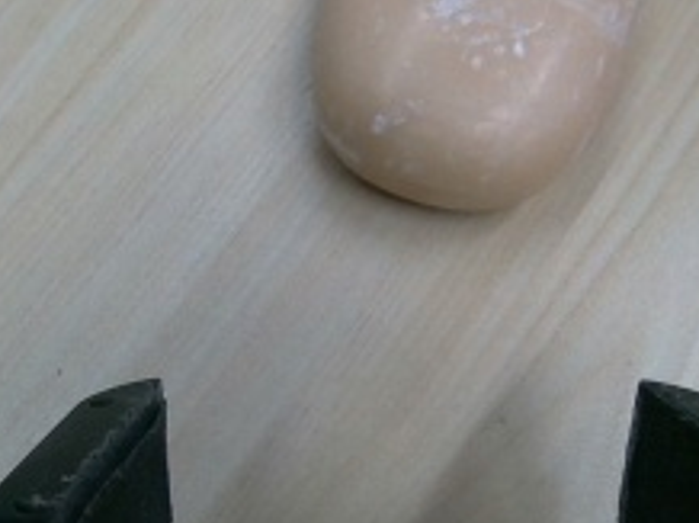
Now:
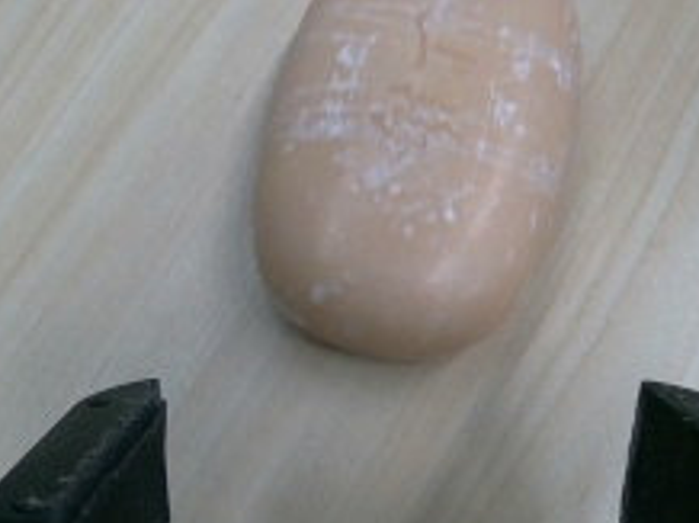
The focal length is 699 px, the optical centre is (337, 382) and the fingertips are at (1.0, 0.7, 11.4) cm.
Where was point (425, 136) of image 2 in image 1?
out of view
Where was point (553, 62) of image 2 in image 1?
out of view
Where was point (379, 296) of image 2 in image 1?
[443, 127]
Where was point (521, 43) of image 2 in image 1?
out of view
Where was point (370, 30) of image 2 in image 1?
out of view
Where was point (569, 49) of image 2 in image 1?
out of view
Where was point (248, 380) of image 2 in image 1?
[295, 226]
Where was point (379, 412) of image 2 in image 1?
[427, 266]
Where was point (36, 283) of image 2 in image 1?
[81, 123]
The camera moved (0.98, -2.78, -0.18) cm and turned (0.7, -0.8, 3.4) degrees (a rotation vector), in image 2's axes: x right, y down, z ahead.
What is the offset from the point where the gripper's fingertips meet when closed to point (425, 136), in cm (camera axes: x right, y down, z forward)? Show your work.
Same point in image 1: out of view, so can't triangulate
Depth ≈ 12.1 cm
Right of the camera = (x - centre x) · depth / focal length = (425 - 337) · 12.1 / 699 = 1.5 cm
Down from the camera = (y - centre y) · depth / focal length = (136 - 382) · 12.1 / 699 = -4.3 cm
From the fingertips = (right, down, depth) - fingertips = (1.5, -4.3, 12.1) - (1.0, 0.7, 11.4) = (0.5, -5.0, 0.7) cm
Would the fingertips close on that exact spot? no
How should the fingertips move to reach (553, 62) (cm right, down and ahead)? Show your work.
Same point in image 1: out of view, so can't triangulate
Depth ≈ 12.8 cm
Right of the camera = (x - centre x) · depth / focal length = (553 - 337) · 12.8 / 699 = 4.0 cm
Down from the camera = (y - centre y) · depth / focal length = (62 - 382) · 12.8 / 699 = -5.9 cm
From the fingertips = (right, down, depth) - fingertips = (4.0, -5.9, 12.8) - (1.0, 0.7, 11.4) = (3.0, -6.6, 1.4) cm
Would the fingertips close on that exact spot? no
